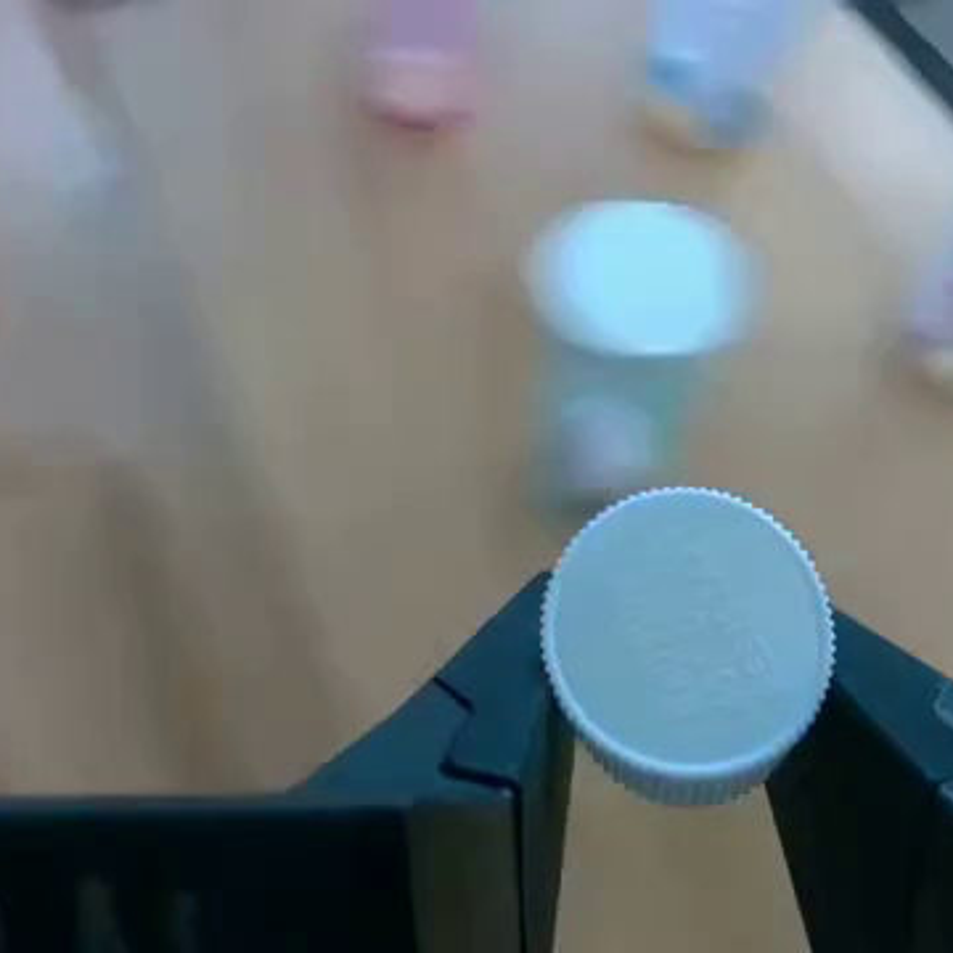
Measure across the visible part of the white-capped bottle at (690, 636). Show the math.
Actual size ~ 2.6 cm
Edge pixels: (585, 742), (791, 536)
Size in pixels = sqrt((791 - 585)**2 + (742 - 536)**2) = 291 px
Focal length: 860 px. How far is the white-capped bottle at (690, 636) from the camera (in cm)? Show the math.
Depth = focal length * actual size / size in pixels = 860 * 2.6 / 291 = 7.7 cm
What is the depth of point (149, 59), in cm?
20.3
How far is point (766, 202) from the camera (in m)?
0.206
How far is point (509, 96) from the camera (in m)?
0.211
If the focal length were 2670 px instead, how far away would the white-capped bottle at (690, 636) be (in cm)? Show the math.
Depth = focal length * actual size / size in pixels = 2670 * 2.6 / 291 = 23.9 cm
